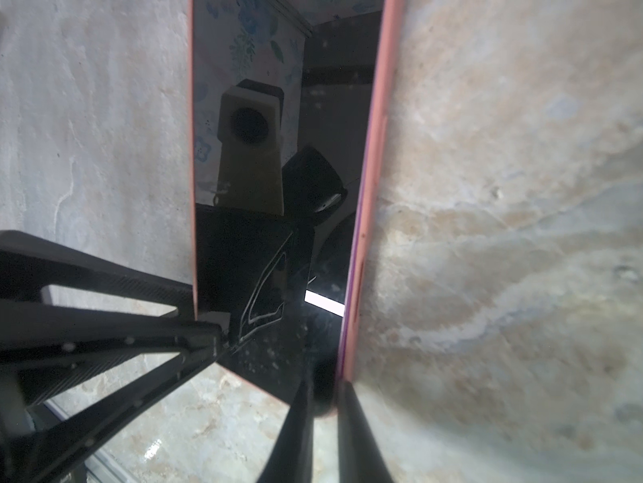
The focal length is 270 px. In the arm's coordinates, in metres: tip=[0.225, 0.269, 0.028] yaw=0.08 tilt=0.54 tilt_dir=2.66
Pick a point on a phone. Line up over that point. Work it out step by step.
Phone: at (293, 62)
Going straight down, the gripper lands at: (331, 382)
Offset right in the picture ≈ -0.014 m
Offset up in the picture ≈ 0.103 m
Picture right, in the arm's axes = (cos(yaw), sin(yaw)) = (cos(0.08), sin(0.08)) = (0.997, 0.080)
Picture up, in the arm's axes = (-sin(yaw), cos(yaw)) = (-0.080, 0.997)
Move = offset right * picture right + offset up * picture up = -0.014 * (0.997, 0.080) + 0.103 * (-0.080, 0.997) = (-0.022, 0.102) m
Goal = tip + move = (0.225, 0.269) + (-0.022, 0.102) = (0.203, 0.371) m
Length of the move = sqrt((-0.022)^2 + 0.102^2) = 0.104 m
Lined up before moving (within 0.02 m)? 0.104 >= 0.02, so no
